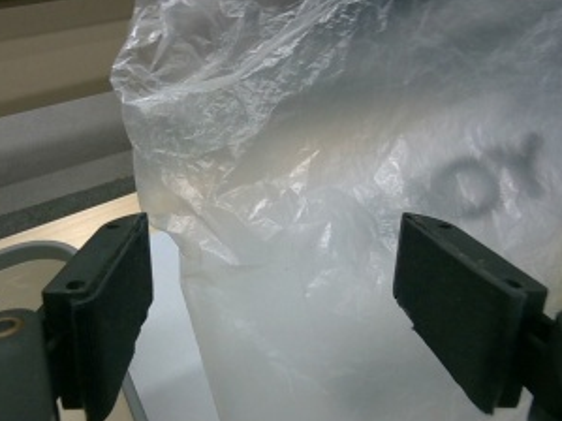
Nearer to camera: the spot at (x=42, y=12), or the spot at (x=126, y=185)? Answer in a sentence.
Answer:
The spot at (x=42, y=12) sits closer.
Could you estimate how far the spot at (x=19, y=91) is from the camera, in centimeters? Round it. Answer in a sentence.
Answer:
The camera is 127 centimetres from the spot at (x=19, y=91).
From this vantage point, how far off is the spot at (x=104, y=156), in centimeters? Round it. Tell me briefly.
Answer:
Depth: 174 centimetres.
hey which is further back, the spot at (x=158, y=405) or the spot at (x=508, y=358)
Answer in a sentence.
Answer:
The farther one is the spot at (x=158, y=405).
